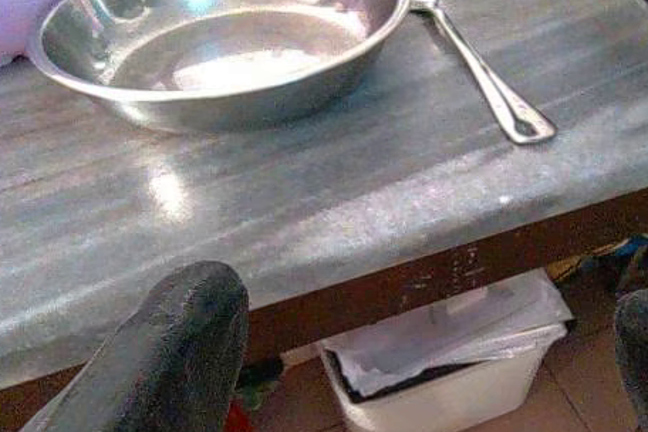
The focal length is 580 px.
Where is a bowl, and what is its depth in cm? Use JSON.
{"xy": [222, 36], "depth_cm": 26.8}
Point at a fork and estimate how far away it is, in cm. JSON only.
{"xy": [525, 125], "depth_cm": 21.4}
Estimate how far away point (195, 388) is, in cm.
7.6
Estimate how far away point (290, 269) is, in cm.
17.7
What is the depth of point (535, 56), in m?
0.249
